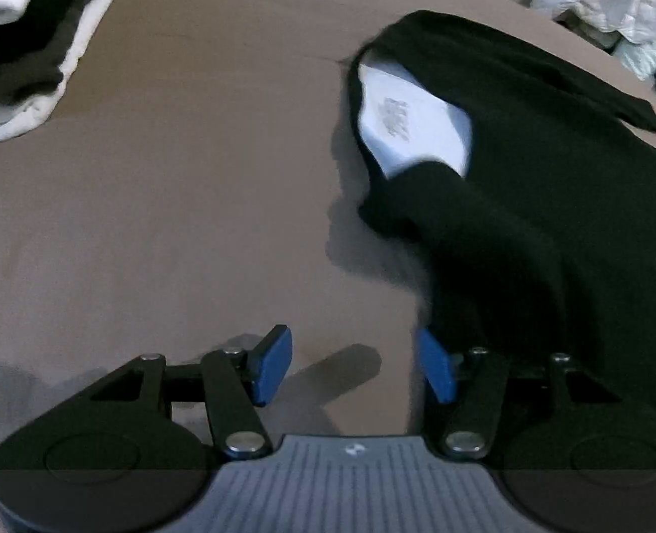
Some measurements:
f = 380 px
the brown bed sheet at (173, 197) range from camera: 202 millimetres.
the black long-sleeved garment at (574, 217) depth value: 256 millimetres.
range delta point (186, 3) minus point (245, 167): 86 millimetres.
point (486, 2)/point (115, 44) farther from lens: Point (486, 2).
